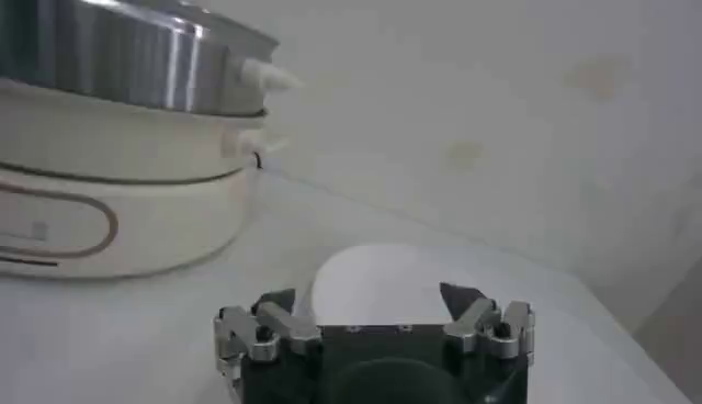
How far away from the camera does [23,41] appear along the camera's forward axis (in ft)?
0.717

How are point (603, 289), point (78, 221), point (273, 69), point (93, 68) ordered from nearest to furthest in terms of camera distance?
point (93, 68)
point (78, 221)
point (273, 69)
point (603, 289)

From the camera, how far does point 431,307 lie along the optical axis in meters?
0.389

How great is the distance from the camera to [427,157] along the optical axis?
625 mm

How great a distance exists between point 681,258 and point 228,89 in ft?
2.418

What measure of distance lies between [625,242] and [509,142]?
0.263m

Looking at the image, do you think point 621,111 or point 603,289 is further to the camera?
point 603,289

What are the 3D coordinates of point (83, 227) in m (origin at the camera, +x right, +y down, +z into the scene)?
(-0.204, 0.014, 0.270)

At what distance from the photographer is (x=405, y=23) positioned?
568mm

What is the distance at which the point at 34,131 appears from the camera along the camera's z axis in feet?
0.785

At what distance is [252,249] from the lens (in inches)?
16.42

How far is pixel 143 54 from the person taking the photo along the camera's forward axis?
247mm

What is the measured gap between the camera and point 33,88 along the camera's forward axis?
0.225 meters

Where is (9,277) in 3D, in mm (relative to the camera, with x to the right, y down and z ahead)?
(-268, 53, 279)

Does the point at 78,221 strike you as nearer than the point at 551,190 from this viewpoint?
Yes

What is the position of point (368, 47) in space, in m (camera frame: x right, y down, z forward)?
(0.020, -0.262, 0.590)

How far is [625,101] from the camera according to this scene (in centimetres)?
54.6

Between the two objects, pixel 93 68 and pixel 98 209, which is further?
pixel 98 209

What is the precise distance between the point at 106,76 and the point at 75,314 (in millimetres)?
172

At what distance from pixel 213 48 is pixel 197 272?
0.665ft

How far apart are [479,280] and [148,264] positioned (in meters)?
0.404

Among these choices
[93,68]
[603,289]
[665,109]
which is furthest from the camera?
[603,289]

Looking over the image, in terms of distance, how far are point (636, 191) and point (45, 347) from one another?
0.753 m
